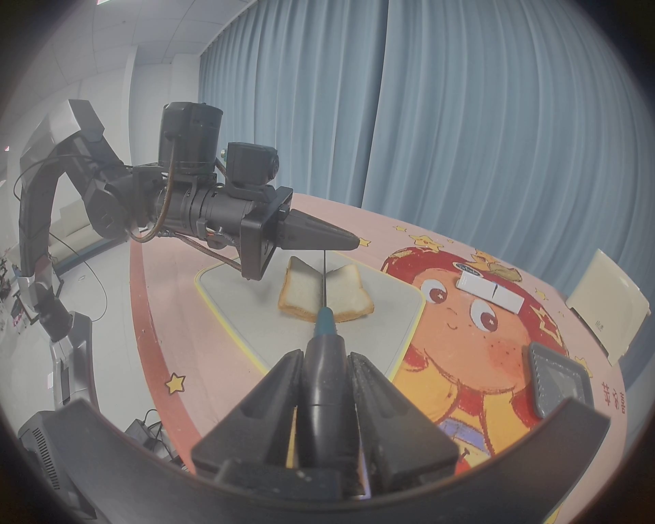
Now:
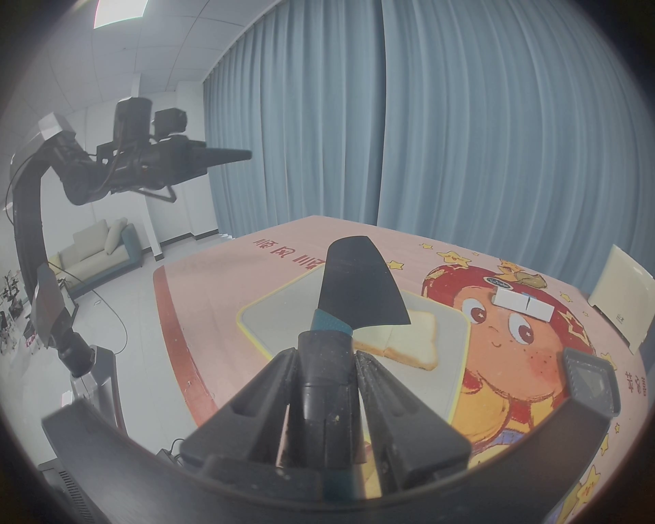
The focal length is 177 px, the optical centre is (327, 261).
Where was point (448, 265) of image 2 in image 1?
[417, 247]
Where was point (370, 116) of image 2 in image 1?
[364, 100]
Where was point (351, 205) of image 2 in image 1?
[337, 188]
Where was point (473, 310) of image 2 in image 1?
[433, 290]
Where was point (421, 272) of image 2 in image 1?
[387, 250]
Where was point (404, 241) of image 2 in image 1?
[378, 222]
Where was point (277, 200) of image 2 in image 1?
hidden
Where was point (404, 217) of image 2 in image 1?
[389, 203]
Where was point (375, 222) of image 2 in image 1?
[359, 205]
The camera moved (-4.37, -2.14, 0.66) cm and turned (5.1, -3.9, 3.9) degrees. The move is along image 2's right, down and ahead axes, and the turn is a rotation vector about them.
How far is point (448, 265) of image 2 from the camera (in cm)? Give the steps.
Match in image 1: (417, 247)
Lens distortion: too large to triangulate
Depth ≈ 33.4 cm
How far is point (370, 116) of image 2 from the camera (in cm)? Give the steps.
Match in image 1: (364, 100)
Lens distortion: too large to triangulate
Depth ≈ 81.0 cm
